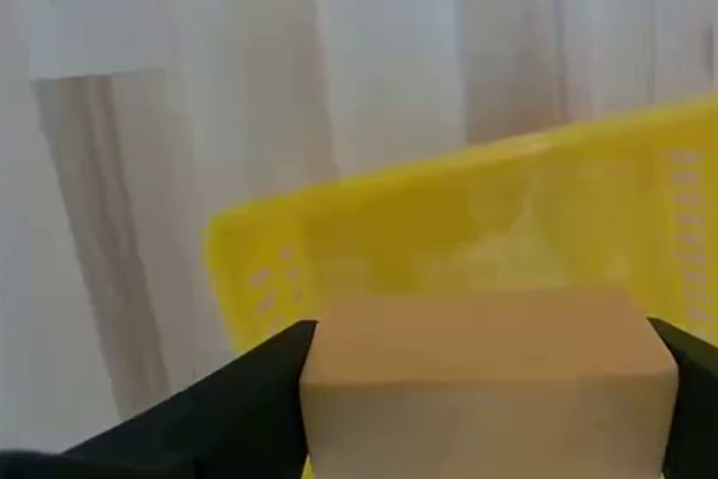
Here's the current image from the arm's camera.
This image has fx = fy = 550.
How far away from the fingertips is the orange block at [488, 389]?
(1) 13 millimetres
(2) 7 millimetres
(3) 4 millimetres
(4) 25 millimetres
4
